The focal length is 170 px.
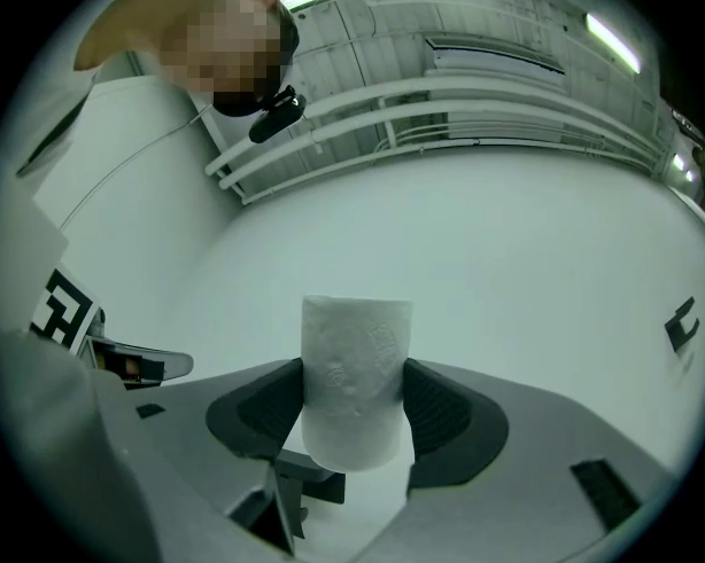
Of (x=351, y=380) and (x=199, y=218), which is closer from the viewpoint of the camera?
(x=351, y=380)

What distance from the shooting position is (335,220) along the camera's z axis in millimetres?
675

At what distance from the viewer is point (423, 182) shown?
0.690 meters

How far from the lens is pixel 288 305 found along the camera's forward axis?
45.5cm

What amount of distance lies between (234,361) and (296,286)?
27.0 cm

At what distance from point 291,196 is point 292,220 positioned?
17.05 inches

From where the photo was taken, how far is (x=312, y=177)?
1.109 m

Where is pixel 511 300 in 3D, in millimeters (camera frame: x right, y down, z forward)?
(324, 41, 278)

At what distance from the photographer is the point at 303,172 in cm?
135.7

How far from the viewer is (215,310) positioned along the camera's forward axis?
553mm

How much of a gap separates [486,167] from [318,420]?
3.659 ft

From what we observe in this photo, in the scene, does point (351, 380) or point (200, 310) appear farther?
point (200, 310)

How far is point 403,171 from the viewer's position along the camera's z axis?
2.752 feet

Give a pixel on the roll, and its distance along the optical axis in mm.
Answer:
(355, 377), 89 mm

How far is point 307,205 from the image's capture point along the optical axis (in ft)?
2.900

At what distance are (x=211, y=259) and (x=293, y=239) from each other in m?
0.637

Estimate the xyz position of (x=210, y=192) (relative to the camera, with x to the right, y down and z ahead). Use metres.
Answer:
(-1.134, -0.707, 1.074)
